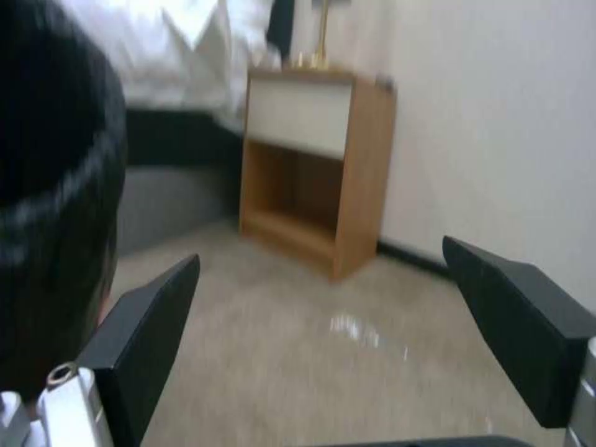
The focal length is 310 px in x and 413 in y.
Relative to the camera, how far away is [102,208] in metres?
0.237

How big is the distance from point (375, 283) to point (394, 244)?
0.219 metres

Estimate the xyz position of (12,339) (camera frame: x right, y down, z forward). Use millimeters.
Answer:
(-206, 65, 219)

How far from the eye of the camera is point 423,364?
2.074 feet

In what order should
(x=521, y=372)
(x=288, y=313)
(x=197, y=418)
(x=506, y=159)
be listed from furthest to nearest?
(x=506, y=159), (x=288, y=313), (x=197, y=418), (x=521, y=372)

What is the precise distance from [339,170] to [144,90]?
2.240 feet

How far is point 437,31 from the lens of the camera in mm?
957

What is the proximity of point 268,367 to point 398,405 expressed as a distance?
0.233m

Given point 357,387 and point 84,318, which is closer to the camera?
point 84,318

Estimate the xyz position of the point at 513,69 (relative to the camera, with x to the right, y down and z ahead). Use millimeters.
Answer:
(609, -320, 855)

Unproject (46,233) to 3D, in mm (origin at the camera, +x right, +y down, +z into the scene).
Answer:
(-173, 7, 208)

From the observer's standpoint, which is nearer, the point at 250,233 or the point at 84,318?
the point at 84,318

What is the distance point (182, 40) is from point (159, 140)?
8.92 inches

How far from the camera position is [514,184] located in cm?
87.7

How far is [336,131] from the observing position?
82.4 cm

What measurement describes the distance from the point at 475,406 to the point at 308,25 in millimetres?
1113

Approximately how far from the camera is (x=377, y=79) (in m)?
1.072

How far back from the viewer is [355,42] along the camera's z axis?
3.666 feet

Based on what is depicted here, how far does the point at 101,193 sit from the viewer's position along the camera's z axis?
0.233 metres

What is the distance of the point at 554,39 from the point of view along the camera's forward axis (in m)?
0.798

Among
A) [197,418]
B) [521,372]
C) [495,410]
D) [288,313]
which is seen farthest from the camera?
[288,313]

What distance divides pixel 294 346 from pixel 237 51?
31.06 inches
